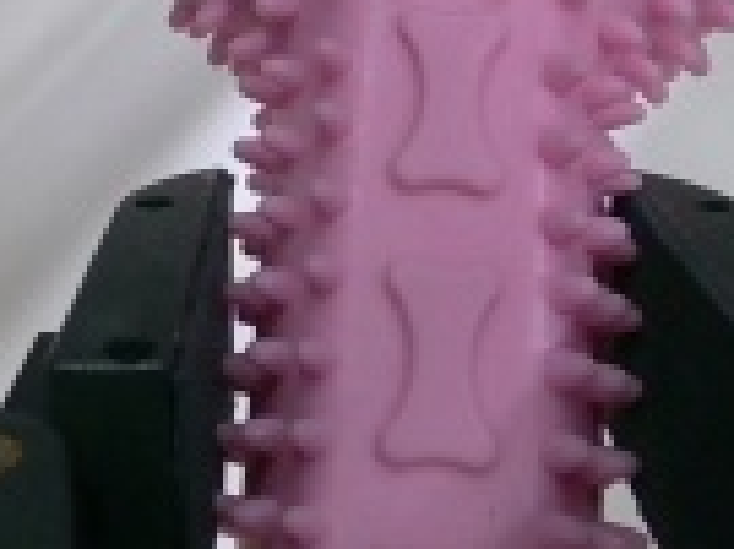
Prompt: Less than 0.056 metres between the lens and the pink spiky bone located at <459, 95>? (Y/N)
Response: N

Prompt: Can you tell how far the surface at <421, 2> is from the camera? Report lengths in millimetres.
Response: approx. 90 millimetres

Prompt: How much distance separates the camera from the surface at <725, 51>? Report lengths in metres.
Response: approx. 0.283 metres

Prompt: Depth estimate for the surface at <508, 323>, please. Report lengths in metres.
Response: approx. 0.083 metres

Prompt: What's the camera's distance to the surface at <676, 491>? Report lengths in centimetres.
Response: approx. 8.8 centimetres

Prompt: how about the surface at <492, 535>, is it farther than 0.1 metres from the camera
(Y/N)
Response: N

